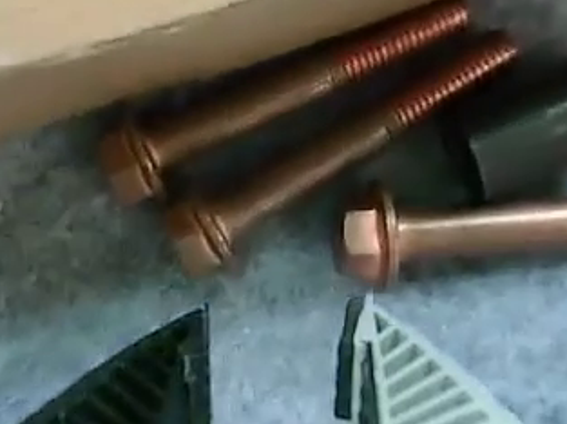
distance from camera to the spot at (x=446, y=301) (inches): 6.3
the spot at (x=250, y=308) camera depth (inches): 6.2
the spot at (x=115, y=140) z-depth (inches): 5.7
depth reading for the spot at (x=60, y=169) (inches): 6.2
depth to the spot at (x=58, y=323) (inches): 6.2
